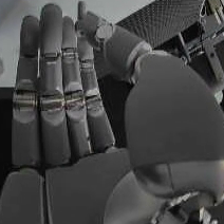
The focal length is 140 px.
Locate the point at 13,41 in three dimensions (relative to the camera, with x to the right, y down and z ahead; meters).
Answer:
(-0.134, -0.067, 0.152)

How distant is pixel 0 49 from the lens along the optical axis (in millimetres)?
150

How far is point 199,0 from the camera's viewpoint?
285 mm

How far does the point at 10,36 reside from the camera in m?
0.139

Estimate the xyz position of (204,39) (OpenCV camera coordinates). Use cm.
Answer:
(75.2, -42.9, 91.9)

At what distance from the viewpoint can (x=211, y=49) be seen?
92.5 centimetres

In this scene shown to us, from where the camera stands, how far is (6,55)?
0.170m

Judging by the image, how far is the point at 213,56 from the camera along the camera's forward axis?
93.1 cm

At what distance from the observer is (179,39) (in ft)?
3.232

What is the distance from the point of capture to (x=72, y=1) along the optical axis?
137mm

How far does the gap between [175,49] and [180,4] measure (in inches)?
41.84

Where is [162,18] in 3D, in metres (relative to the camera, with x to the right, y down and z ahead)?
(0.130, -0.186, 0.309)

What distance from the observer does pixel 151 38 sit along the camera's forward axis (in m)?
0.430
